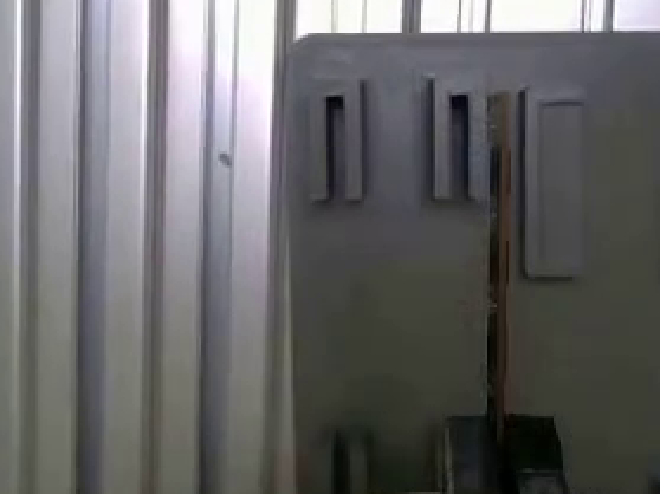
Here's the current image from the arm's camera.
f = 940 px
How far back from the lens is point x=261, y=431? I need it in meters.
0.311
How far back from the lens is the grey plastic tray at x=635, y=329? I need it in meters.
0.292
How far back from the lens is point x=443, y=102? I need it in meters.
0.273
How far back from the lens is point x=126, y=147? I need it in meters.
0.302
How far back from the lens is point x=183, y=221? I need it in meters.
0.303
How far back from the lens is point x=479, y=341? I need it in meters.
0.295
